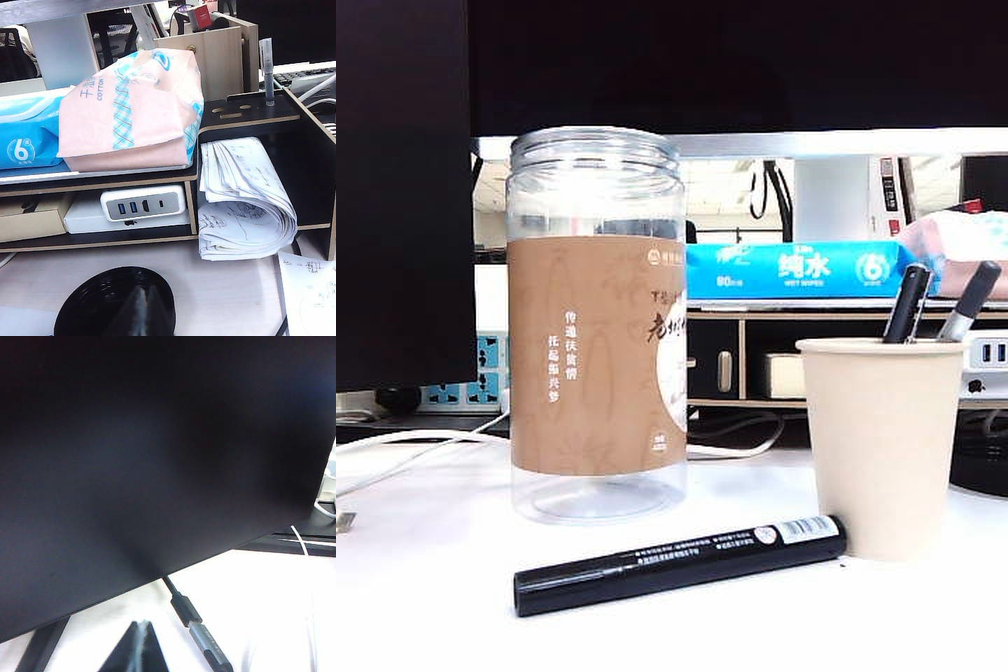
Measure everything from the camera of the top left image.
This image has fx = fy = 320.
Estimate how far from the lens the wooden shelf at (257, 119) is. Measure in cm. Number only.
36.6
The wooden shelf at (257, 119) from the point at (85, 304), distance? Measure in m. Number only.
0.265
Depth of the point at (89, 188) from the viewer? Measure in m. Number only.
0.294
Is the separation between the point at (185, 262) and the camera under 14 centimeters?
no
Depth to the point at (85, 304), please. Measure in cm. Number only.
29.8
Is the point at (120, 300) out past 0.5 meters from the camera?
no
